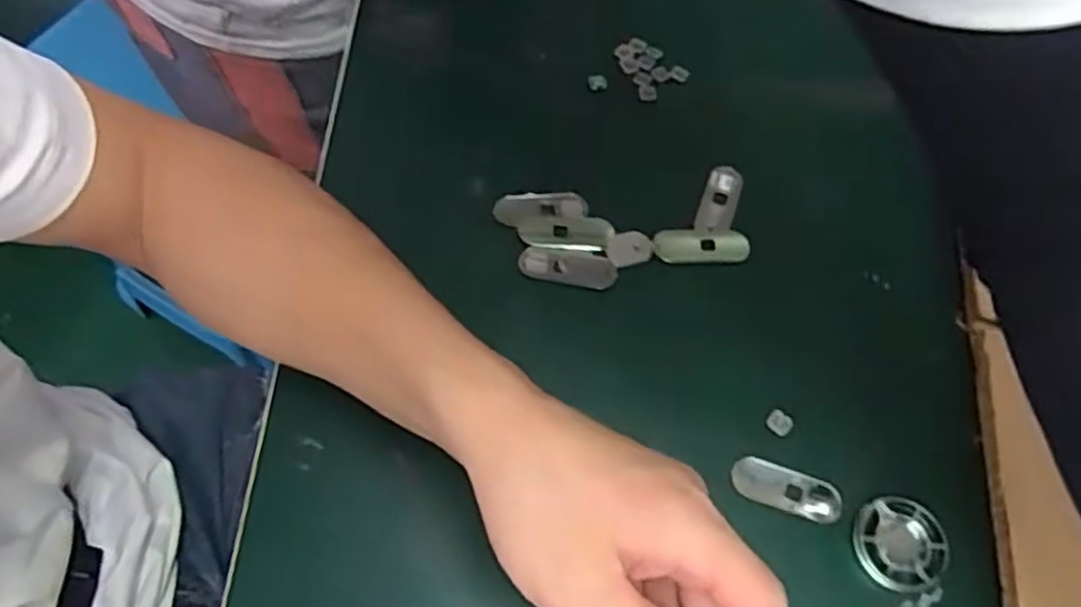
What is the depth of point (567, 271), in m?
0.405
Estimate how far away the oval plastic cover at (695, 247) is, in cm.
41.7
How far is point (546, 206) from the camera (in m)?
0.419
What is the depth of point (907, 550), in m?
0.343
